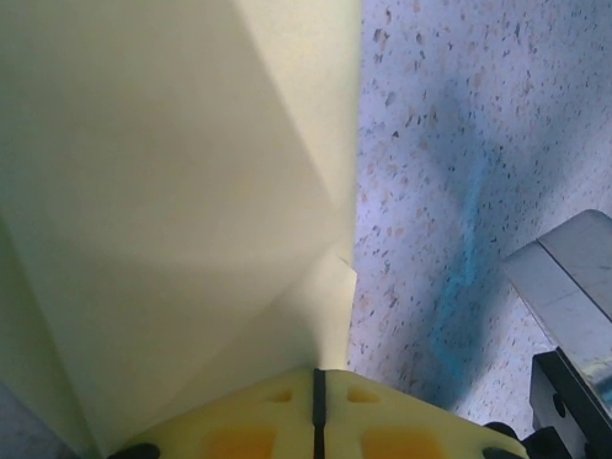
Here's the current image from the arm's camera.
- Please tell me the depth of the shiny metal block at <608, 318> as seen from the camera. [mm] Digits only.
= 80
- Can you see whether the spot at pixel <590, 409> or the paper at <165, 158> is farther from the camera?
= spot at pixel <590, 409>
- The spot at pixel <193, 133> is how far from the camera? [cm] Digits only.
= 6.2
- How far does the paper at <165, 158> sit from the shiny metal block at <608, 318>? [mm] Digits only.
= 76
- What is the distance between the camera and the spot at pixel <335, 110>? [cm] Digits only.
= 8.3
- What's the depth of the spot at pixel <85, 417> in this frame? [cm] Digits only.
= 6.2
